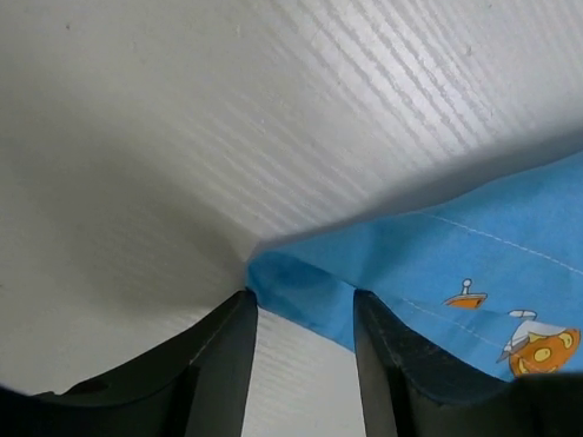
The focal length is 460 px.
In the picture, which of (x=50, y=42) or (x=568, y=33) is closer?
(x=50, y=42)

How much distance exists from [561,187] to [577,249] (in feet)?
0.085

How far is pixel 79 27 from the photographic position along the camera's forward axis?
0.110m

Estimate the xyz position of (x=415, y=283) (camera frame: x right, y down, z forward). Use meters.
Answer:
(0.041, 0.021, 0.148)

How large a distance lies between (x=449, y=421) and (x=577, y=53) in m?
0.146

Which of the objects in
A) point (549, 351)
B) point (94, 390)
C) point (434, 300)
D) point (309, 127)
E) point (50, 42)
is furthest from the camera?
point (549, 351)

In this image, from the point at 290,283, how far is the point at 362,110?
0.187 feet

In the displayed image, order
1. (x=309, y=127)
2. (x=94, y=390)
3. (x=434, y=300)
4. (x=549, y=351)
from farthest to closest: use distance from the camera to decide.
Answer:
(x=549, y=351) > (x=434, y=300) > (x=309, y=127) > (x=94, y=390)

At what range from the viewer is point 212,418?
9.2cm

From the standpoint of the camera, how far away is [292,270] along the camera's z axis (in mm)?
145

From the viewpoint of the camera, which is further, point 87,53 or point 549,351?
point 549,351

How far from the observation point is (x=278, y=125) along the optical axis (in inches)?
5.11

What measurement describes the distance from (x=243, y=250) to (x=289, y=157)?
0.103 feet

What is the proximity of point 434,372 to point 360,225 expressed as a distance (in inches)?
2.89

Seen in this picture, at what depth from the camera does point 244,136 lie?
129mm

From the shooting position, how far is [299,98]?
12.9 cm

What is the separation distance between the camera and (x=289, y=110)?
0.129m

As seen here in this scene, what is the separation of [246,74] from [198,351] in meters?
0.071

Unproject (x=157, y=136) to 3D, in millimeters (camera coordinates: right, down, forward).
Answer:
(-35, -21, 123)

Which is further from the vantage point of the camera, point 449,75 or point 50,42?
point 449,75

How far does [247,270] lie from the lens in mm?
144

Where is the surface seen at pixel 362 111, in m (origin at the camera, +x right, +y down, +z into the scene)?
(0.021, -0.031, 0.135)

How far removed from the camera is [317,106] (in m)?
0.131
